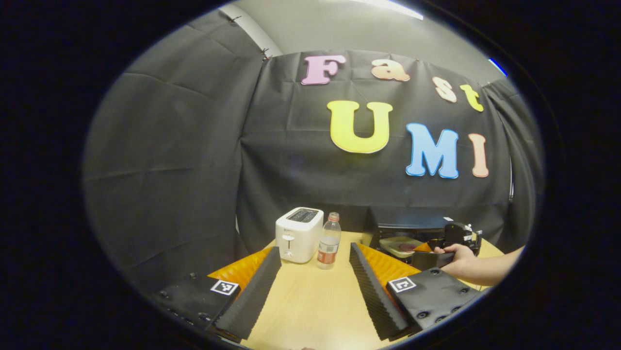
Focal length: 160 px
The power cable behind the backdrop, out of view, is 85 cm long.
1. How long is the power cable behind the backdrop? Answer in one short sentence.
The power cable is 85 cm long.
2. distance camera the toaster near (299,234)
Give it in cm. Answer in JSON.
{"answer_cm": 45.4}
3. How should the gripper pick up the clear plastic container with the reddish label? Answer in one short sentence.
Grip it gently around the middle and keep it upright so the thin plastic isn't crushed.
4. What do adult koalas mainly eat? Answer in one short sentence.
Adult koalas mainly eat eucalyptus leaves.
5. the depth at the point at (272,198), in cm? Answer in JSON.
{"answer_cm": 87.0}
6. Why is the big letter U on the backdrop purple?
The big letter U is actually yellow, not purple.
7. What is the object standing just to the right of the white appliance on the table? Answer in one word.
Bottle
